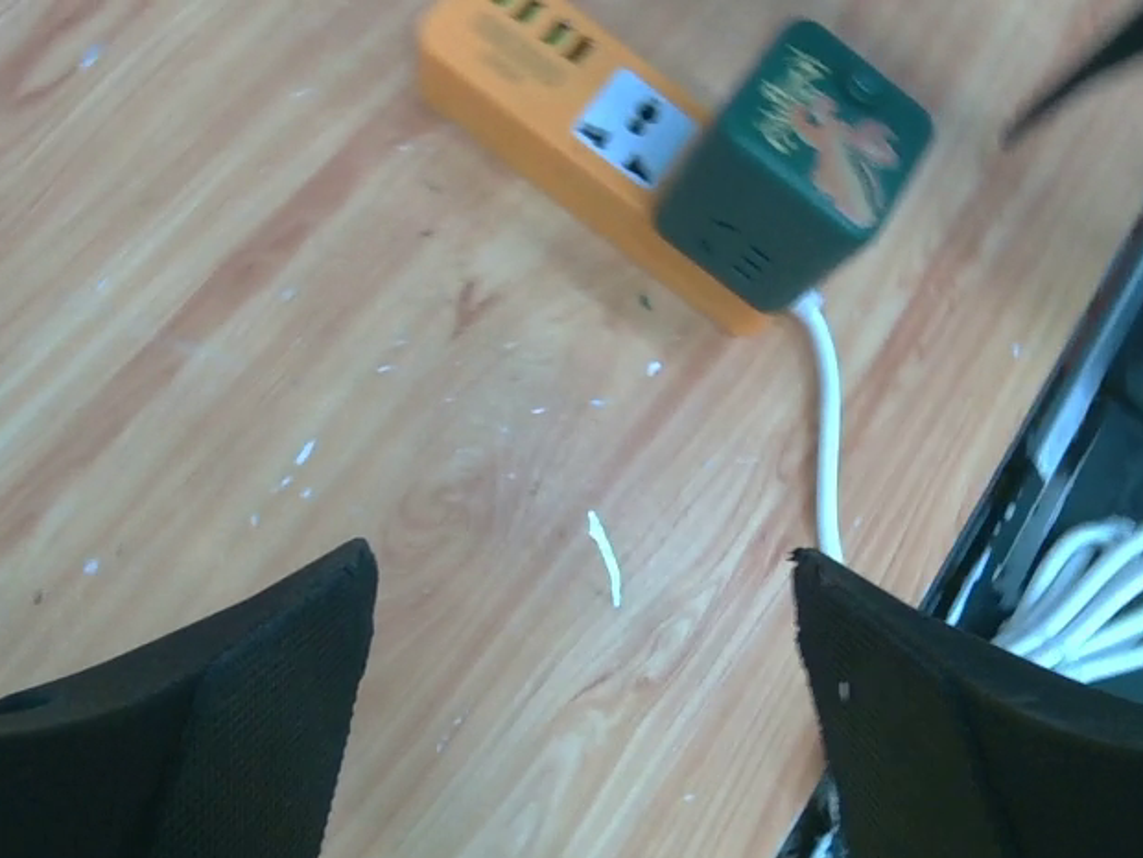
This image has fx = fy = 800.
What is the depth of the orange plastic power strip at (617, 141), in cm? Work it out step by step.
Actual span ≈ 5.6 cm
Edge pixels: (567, 207), (666, 79)
Apparent span = sqrt((666 - 567)^2 + (207 - 79)^2) = 162 px
Depth = focal length * actual span / apparent span = 800 * 5.6 / 162 = 27.7 cm
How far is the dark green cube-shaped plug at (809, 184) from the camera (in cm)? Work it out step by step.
Actual span ≈ 5.3 cm
Edge pixels: (721, 114), (873, 235)
Apparent span = sqrt((873 - 721)^2 + (235 - 114)^2) = 194 px
Depth = focal length * actual span / apparent span = 800 * 5.3 / 194 = 21.9 cm
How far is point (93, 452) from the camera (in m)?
0.244
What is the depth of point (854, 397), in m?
0.315
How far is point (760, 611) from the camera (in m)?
0.290
